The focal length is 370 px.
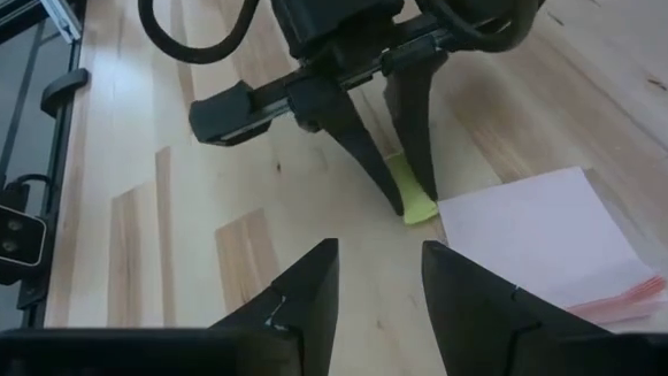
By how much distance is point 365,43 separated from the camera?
16.9 centimetres

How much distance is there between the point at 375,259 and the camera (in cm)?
20.8

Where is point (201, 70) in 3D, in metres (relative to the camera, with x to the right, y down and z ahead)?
(-0.123, -0.110, 0.353)

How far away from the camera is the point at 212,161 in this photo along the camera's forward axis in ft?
0.95

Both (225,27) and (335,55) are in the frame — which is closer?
(335,55)

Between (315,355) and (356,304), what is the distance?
5.23 inches

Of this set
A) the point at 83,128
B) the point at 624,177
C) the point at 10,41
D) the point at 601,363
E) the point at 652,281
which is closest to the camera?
the point at 601,363

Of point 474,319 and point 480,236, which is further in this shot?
point 480,236

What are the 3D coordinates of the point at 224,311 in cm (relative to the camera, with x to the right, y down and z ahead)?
(-6.5, 7.3, 22.4)

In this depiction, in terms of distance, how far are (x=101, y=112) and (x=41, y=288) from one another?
178 mm

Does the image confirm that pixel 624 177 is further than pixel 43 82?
No

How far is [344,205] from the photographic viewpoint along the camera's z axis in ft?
0.76

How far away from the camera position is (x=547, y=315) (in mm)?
62

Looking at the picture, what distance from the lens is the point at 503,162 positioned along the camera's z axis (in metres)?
0.21

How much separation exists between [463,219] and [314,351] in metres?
0.14

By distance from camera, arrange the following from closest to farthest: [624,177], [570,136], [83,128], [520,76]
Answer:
[624,177] → [570,136] → [520,76] → [83,128]

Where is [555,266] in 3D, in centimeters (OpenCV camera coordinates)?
(10.1, 3.6, 16.5)

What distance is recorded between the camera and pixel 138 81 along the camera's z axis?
0.38 meters

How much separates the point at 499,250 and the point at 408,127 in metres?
0.08

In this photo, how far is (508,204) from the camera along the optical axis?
0.19 metres

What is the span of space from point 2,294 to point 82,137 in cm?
15.0

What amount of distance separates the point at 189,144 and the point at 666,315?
315 millimetres

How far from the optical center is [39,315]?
0.896 feet
